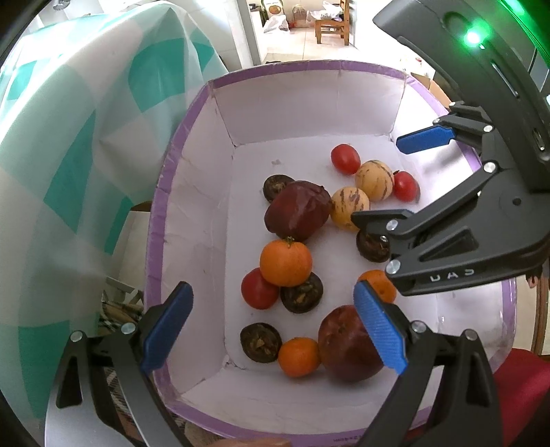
Am I right that the big wrinkled maroon fruit at 298,210 is closer to the camera than pixel 414,174, or not? Answer: yes
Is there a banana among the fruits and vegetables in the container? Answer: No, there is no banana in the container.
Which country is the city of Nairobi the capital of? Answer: Nairobi is the capital of Kenya.
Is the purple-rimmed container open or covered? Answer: Open
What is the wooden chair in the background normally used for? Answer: Sitting on
